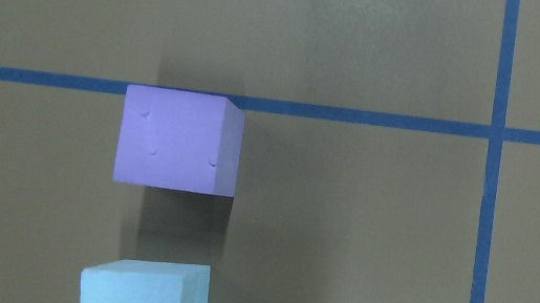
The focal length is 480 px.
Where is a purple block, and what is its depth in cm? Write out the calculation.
Position in the image: (180, 137)
Edges: (173, 189), (187, 91)
Span in the image = sqrt((187 - 173)**2 + (189 - 91)**2) = 99 px
True span ~ 6.0 cm
Depth = focal length * true span / span in the image = 480 * 6.0 / 99 = 29.1 cm
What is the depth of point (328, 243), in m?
0.349
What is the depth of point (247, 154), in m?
0.351
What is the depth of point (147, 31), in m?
0.354
